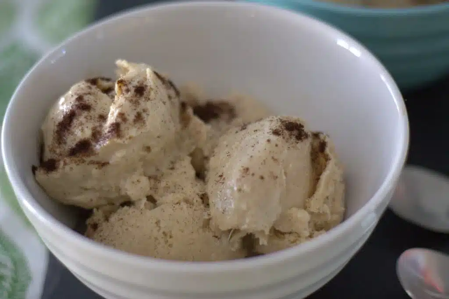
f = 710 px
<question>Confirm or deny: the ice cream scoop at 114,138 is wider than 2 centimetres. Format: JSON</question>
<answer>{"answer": true}</answer>
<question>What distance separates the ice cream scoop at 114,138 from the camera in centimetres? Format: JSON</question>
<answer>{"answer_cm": 20.9}</answer>
